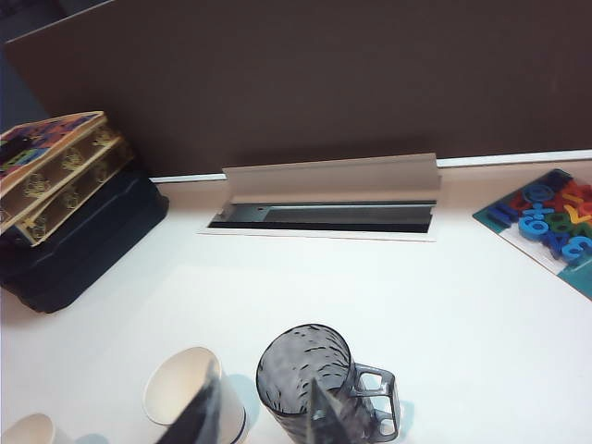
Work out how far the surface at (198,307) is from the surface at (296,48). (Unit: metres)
about 0.372 meters
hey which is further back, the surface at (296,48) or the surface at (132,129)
the surface at (132,129)
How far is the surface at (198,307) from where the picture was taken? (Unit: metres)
about 0.566 meters
